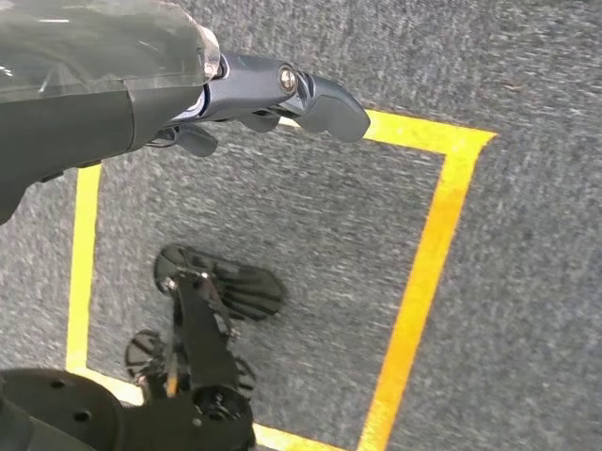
The distance between the lens and the yellow floor tape at [420, 283] is 40.4 cm.
From where the picture was taken, the surface at [541, 392] is about 40.9 cm away.
The Euclidean distance from the yellow floor tape at [420, 283] to the surface at [450, 36] measures 22.1 cm.
Relative to the camera, the surface at [536, 216] sits at a depth of 37.7 cm.
The distance between the lens and the surface at [450, 36] is 35.5 cm.
From the surface at [536, 216] to the surface at [467, 43] it is 16.1 cm.
